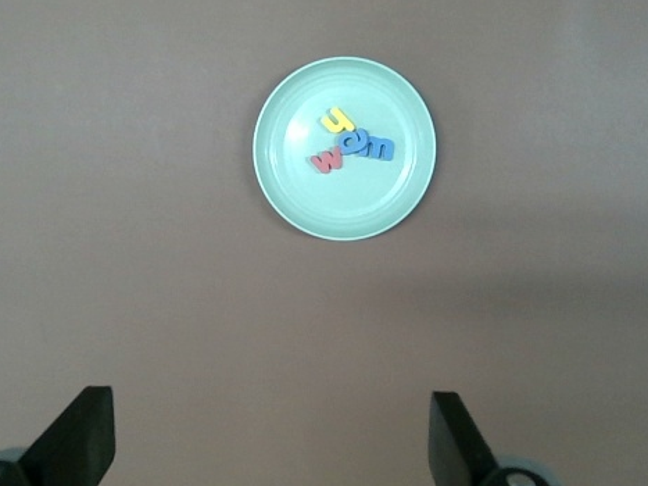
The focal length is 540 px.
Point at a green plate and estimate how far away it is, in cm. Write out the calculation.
Pixel: (368, 193)
Opposite edges: (253, 148), (435, 148)
Span in pixels = 435 - 253 = 182 px
Physical span ≈ 19.9 cm
Depth = focal length × physical span / span in pixels = 540 × 19.9 / 182 = 59.0 cm
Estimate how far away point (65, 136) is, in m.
0.62
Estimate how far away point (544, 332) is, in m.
0.63
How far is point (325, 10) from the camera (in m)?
0.60
